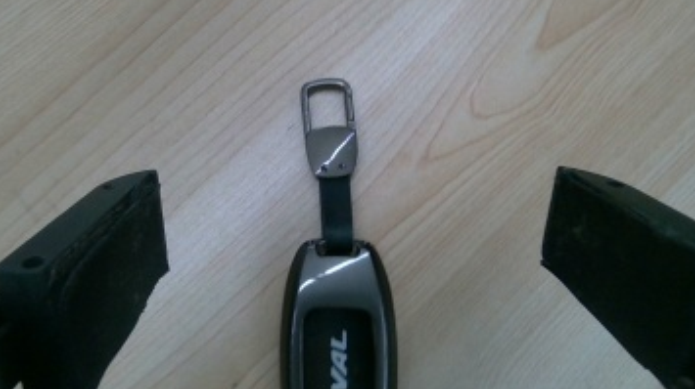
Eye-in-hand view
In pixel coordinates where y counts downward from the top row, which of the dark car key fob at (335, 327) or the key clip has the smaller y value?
the key clip

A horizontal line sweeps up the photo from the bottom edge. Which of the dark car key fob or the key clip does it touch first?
the dark car key fob

